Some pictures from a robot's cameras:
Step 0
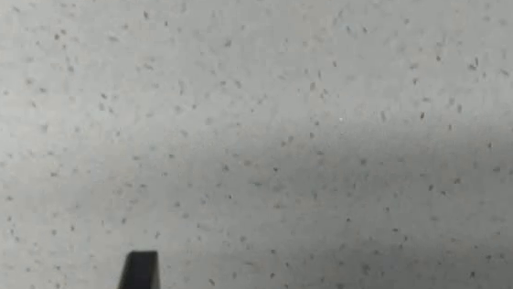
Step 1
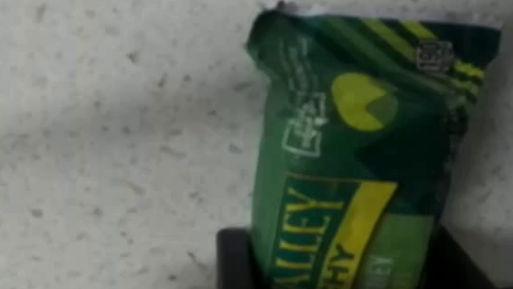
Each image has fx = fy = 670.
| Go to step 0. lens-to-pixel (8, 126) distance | 28.8 cm. |
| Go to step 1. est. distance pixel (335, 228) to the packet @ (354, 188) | 0.9 cm. |
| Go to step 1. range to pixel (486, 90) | 16.4 cm. |
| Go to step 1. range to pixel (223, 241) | 15.4 cm. |
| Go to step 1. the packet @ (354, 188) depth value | 13.8 cm. |
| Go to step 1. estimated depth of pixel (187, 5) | 14.8 cm. |
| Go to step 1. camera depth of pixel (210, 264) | 16.8 cm. |
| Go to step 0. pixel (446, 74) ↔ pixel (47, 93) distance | 17.6 cm. |
